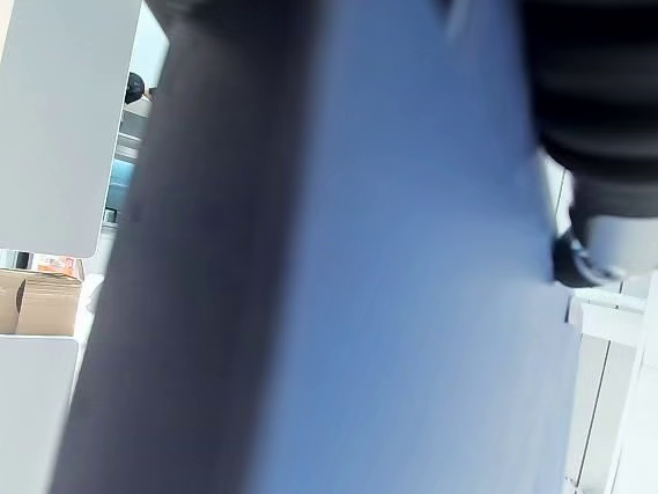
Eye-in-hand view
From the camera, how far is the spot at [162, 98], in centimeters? Roughly 6.9 cm from the viewpoint.
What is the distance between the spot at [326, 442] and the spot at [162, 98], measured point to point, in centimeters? Best guess: 7.2 cm.
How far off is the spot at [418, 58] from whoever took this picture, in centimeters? The depth is 8.8 cm.
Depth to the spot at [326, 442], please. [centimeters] It's roughly 6.8 cm from the lens.
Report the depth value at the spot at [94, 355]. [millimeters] Its depth is about 67 mm.
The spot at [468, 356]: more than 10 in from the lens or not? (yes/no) no
